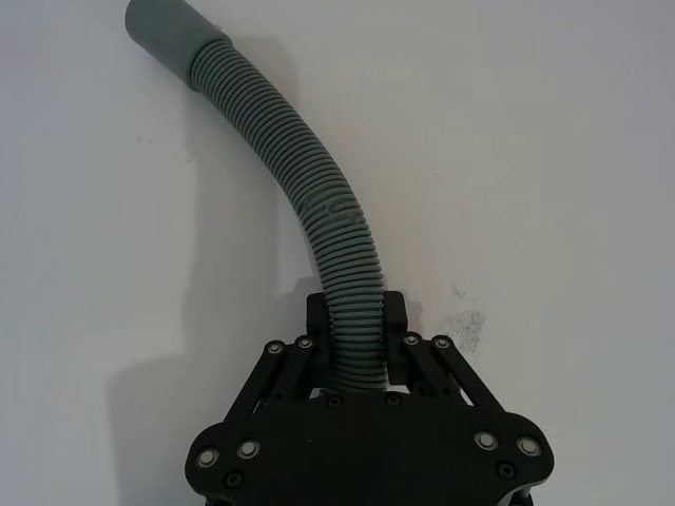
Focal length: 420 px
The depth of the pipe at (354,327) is 16.0cm.
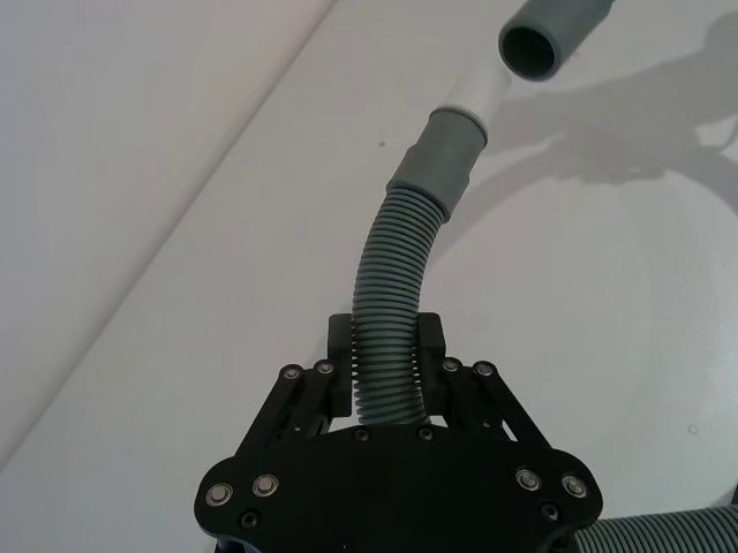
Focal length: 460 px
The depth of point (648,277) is 27.8cm.
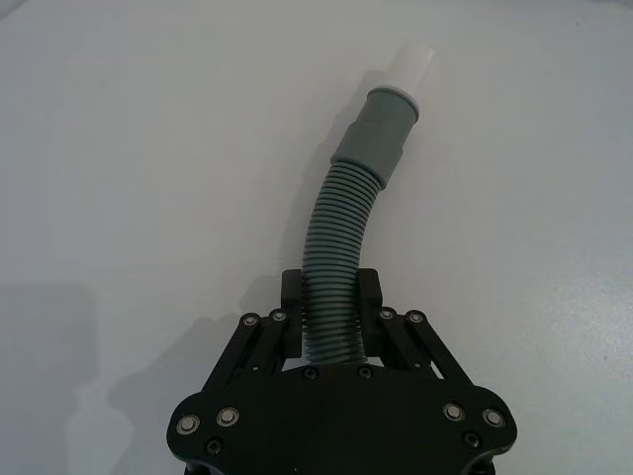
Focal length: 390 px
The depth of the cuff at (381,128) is 16.3cm.
